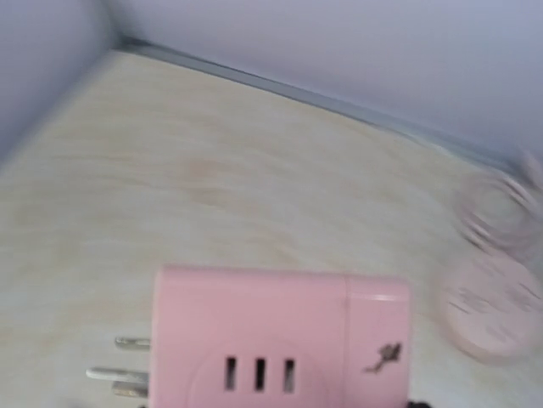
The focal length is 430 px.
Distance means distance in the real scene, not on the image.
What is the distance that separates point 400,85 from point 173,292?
0.48 m

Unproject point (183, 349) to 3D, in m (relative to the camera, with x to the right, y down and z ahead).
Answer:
(-0.017, 0.030, 0.087)

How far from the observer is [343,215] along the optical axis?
0.47 m

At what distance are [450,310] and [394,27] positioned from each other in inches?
11.94

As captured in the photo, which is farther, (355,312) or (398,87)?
(398,87)

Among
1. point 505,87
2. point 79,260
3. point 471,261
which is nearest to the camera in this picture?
point 471,261

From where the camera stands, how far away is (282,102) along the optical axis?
58.4cm

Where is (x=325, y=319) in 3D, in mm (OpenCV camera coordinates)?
(12, 25, 91)

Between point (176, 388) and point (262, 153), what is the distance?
463mm

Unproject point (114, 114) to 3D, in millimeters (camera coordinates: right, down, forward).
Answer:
(-228, -134, 618)

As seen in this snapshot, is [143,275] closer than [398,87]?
Yes

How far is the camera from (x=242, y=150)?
544 mm

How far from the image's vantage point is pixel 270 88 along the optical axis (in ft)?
1.98

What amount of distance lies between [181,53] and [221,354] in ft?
2.18

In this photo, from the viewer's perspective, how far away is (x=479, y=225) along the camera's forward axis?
0.44m

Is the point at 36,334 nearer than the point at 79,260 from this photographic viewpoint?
Yes

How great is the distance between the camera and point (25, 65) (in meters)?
0.63

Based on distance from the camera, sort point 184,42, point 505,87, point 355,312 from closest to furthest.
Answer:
point 355,312, point 505,87, point 184,42

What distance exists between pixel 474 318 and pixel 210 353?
0.34 metres

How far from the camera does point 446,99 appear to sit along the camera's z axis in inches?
19.09

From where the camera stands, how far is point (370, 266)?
0.43m

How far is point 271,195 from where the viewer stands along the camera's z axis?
49.9 cm

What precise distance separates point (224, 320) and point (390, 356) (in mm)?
37
